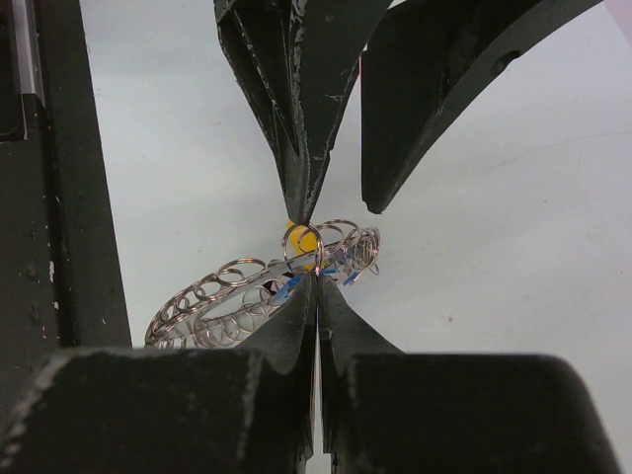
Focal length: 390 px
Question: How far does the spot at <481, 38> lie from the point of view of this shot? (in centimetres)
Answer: The depth is 10.1 centimetres.

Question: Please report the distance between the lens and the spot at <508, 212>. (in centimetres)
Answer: 38.8 centimetres, roughly.

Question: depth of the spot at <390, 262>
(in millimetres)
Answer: The depth is 336 millimetres.

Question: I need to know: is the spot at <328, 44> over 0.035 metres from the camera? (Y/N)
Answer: Y

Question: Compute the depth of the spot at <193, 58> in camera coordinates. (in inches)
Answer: 14.0 inches or so.

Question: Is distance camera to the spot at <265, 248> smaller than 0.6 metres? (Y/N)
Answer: Y

